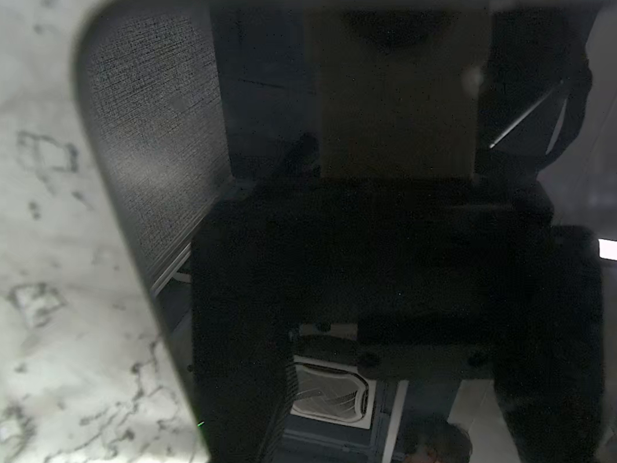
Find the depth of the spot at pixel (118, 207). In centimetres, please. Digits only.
7.9
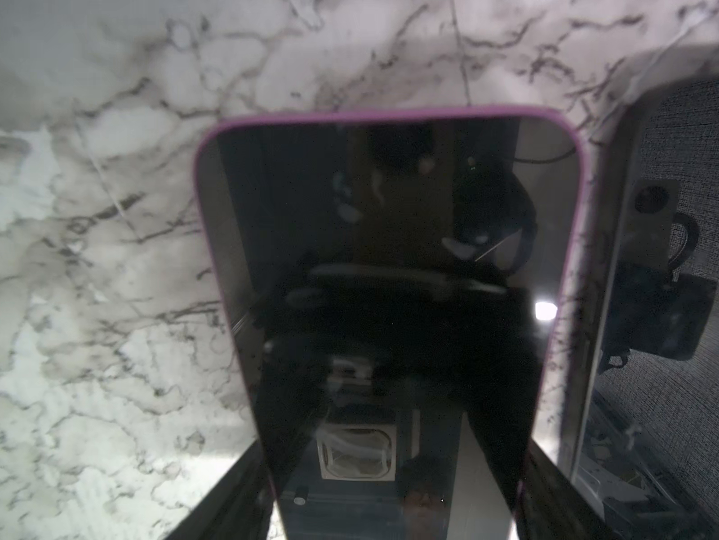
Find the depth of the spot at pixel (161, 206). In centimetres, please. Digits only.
7.9
